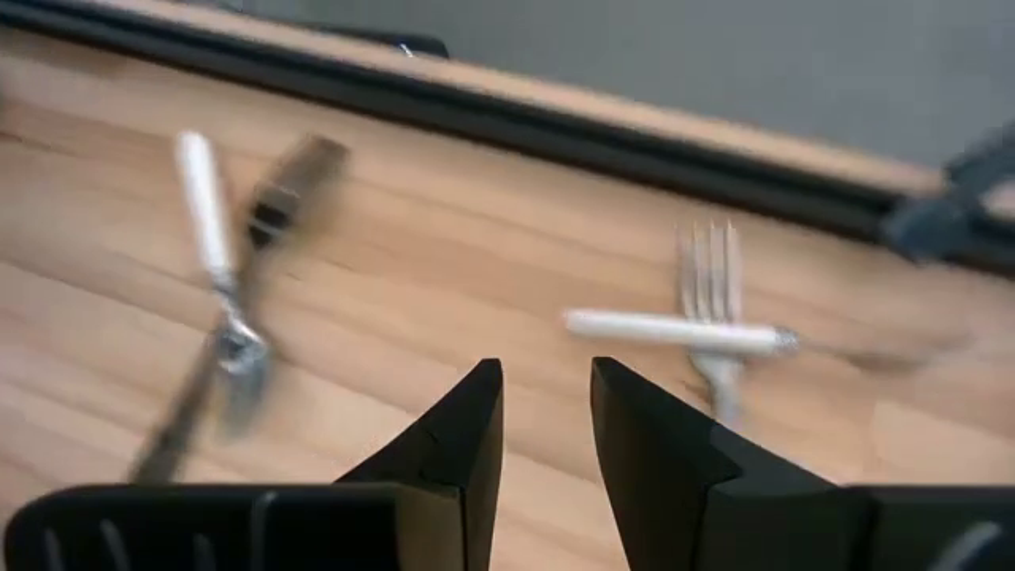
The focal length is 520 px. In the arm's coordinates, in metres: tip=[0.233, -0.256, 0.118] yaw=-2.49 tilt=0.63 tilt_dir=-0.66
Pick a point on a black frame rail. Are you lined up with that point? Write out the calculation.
Black frame rail: at (827, 203)
Spot straight below the gripper: (577, 396)
Gap right in the picture: about 0.110 m
Gap up in the picture: about 0.081 m
Picture right, in the arm's axes = (cos(yaw), sin(yaw)) = (cos(-2.49), sin(-2.49)) = (-0.795, -0.606)
Picture up, in the arm's axes = (-sin(yaw), cos(yaw)) = (0.606, -0.795)
Move = gap right * picture right + gap up * picture up = 0.110 * (-0.795, -0.606) + 0.081 * (0.606, -0.795) = (-0.038, -0.131) m
New position = tip + move = (0.233, -0.256) + (-0.038, -0.131) = (0.195, -0.387) m
Length of the move = sqrt((-0.038)^2 + (-0.131)^2) = 0.136 m
Lined up (within 0.02 m)? 0.136 >= 0.02, so no
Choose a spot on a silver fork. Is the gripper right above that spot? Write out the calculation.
Silver fork: at (709, 252)
Spot straight below the gripper: (577, 396)
Gap right in the picture: about 0.062 m
Gap up in the picture: about 0.063 m
Picture right, in the arm's axes = (cos(yaw), sin(yaw)) = (cos(-2.49), sin(-2.49)) = (-0.795, -0.606)
Picture up, in the arm's axes = (-sin(yaw), cos(yaw)) = (0.606, -0.795)
Move = gap right * picture right + gap up * picture up = 0.062 * (-0.795, -0.606) + 0.063 * (0.606, -0.795) = (-0.011, -0.088) m
New position = tip + move = (0.233, -0.256) + (-0.011, -0.088) = (0.222, -0.344) m
Length of the move = sqrt((-0.011)^2 + (-0.088)^2) = 0.089 m
Lined up (within 0.02 m)? 0.089 >= 0.02, so no
